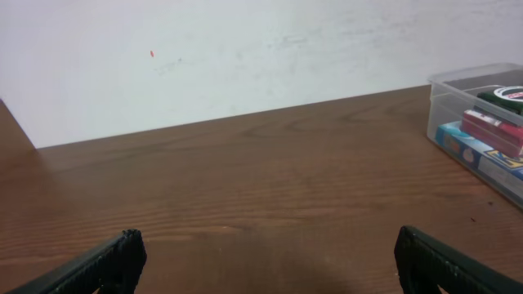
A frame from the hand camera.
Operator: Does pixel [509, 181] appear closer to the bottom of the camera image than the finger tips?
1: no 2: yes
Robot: 1: no
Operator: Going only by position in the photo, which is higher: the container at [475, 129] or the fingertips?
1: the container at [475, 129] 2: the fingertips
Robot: 1: the container at [475, 129]
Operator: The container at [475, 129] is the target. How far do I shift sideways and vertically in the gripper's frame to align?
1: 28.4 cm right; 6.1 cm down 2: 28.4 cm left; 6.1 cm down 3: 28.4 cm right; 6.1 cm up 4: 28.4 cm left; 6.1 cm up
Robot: 1: 28.4 cm right; 6.1 cm down
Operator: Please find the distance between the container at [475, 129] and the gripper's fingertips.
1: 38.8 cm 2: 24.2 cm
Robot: 1: 38.8 cm
